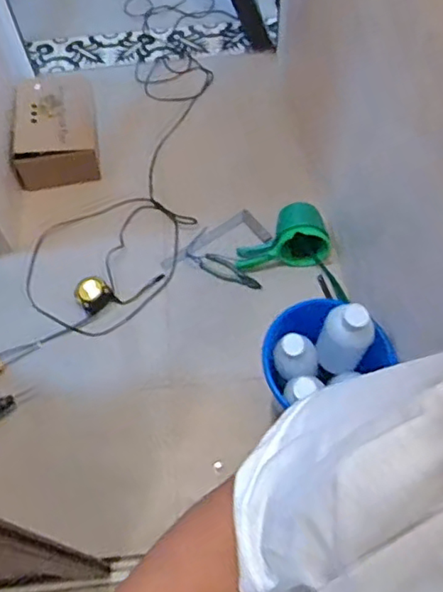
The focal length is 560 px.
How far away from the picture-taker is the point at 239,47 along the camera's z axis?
196.6 cm

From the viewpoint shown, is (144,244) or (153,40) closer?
(144,244)

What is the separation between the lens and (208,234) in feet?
5.11

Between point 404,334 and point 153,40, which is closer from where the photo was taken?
point 404,334

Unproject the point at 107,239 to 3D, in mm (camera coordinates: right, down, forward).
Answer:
(-328, -165, 1584)

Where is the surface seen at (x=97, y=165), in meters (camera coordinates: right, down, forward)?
(-0.381, -0.398, 1.649)

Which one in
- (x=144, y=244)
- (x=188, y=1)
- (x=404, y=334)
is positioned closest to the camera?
(x=404, y=334)

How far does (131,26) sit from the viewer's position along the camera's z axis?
81.19 inches

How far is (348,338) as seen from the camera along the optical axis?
1.12m

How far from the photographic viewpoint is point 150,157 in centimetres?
169.7

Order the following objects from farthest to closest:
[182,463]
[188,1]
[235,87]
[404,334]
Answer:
[188,1]
[235,87]
[182,463]
[404,334]

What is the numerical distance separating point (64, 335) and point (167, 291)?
0.945 ft

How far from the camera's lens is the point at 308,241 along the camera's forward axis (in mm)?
1487

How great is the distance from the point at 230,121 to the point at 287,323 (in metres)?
0.93

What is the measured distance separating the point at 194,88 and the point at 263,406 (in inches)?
43.77

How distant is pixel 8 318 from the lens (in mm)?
1498

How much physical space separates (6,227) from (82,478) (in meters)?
0.67

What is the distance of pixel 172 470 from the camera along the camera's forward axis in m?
1.42

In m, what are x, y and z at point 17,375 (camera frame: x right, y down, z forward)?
(-0.509, 0.187, 1.433)

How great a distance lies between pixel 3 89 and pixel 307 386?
117.8 centimetres

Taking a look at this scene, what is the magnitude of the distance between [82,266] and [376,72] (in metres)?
0.95

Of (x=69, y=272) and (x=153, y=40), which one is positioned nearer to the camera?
(x=69, y=272)

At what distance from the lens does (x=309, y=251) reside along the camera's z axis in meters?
1.50
